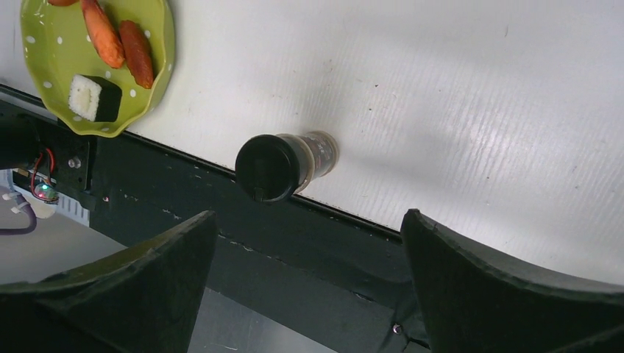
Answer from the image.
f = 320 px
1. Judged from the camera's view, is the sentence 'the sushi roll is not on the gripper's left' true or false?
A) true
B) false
B) false
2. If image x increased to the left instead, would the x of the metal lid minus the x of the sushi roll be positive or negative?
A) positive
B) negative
B) negative
